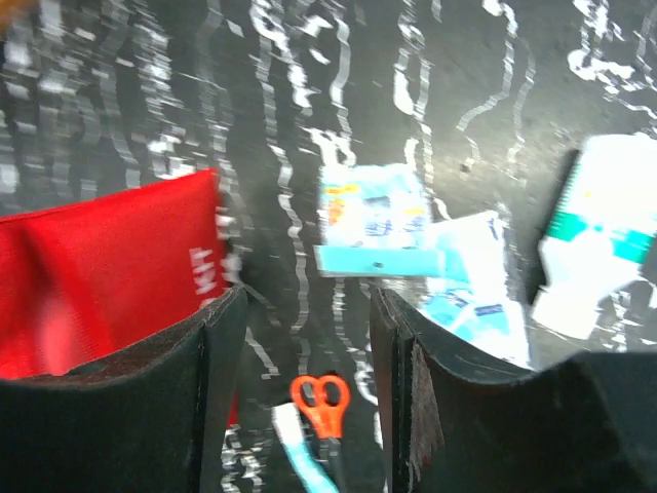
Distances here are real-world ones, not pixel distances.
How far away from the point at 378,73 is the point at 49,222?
202 millimetres

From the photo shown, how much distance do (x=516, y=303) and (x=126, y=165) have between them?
0.309m

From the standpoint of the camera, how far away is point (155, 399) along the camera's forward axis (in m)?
0.071

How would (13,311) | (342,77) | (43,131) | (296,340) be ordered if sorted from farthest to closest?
(43,131)
(296,340)
(342,77)
(13,311)

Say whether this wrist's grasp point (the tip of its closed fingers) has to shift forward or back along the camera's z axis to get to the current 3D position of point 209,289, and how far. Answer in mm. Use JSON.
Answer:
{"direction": "forward", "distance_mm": 90}

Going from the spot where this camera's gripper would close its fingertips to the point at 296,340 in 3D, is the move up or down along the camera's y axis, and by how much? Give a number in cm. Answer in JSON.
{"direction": "down", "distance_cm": 4.9}

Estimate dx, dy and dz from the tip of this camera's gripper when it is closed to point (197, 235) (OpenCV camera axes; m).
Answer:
(-0.067, -0.025, 0.081)

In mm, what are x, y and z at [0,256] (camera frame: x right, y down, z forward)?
(-133, 2, 161)

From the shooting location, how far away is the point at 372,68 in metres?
0.259

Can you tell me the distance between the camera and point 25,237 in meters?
0.166

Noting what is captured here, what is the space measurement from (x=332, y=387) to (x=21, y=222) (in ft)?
0.684

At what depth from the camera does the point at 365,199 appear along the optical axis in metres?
0.268

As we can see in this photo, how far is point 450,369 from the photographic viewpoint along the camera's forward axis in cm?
7.1

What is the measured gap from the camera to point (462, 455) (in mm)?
61

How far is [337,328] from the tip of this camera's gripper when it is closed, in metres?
0.139

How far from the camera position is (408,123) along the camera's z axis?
25.5 centimetres

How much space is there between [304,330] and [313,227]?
7.4 cm

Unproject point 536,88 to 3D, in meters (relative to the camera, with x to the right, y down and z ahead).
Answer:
(0.119, -0.093, 0.230)

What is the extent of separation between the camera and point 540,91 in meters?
0.230

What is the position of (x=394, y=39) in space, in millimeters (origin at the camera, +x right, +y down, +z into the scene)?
(41, -133, 253)

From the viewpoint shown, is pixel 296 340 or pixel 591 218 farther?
pixel 296 340

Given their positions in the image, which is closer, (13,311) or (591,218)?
(13,311)

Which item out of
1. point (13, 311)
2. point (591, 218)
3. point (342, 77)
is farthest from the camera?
point (342, 77)

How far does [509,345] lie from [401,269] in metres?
0.080

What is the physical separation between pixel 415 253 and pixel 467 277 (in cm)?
3.6

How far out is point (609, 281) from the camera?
7.59 inches

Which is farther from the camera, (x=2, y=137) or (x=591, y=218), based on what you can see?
(x=2, y=137)
